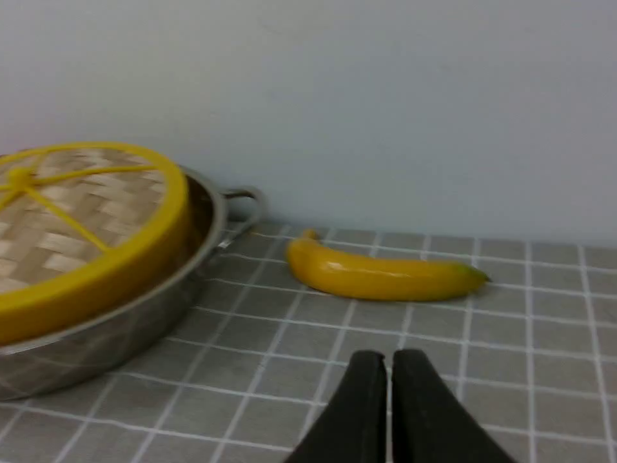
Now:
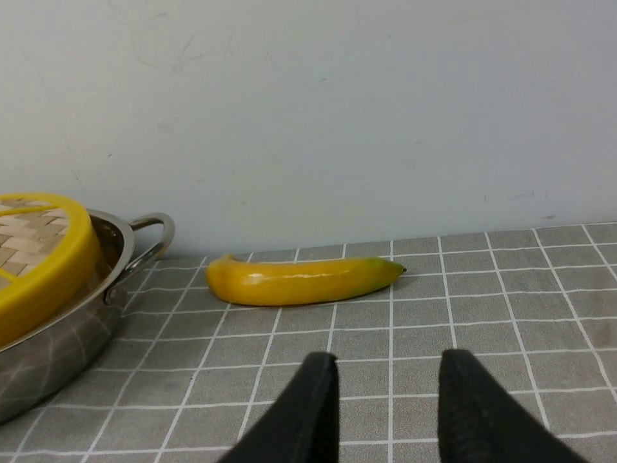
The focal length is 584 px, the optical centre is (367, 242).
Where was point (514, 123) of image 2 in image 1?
out of view
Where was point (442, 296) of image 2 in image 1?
[524, 314]
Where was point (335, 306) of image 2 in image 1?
[410, 307]
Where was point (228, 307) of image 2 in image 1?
[303, 289]
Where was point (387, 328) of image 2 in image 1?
[461, 342]
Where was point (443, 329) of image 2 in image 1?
[519, 353]
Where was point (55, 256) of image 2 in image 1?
[146, 228]
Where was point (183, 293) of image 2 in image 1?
[261, 264]
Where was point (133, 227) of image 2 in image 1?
[225, 196]
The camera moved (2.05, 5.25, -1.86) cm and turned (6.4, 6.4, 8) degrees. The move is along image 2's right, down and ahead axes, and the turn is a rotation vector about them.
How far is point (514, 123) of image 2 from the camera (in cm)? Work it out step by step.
In image 1: out of view, so can't triangulate
Estimated depth ≈ 56.0 cm
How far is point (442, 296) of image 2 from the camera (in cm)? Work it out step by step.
In image 1: (524, 314)
Lens distortion: small
With the camera's turn undone = (524, 314) rotated by (-6.4, -6.4, -8) degrees = (471, 361)
Disparity in y = 361 − 296 = 65 px
Pixels from centre = 361 − 242 = 119 px
Depth = (focal length × move down − pixels from centre × move ahead) / disparity = (584 × 5.25 − 119 × (-1.86)) / 65 = (3066 − (-221.34)) / 65 = 3287.34 / 65 = 50.6 cm
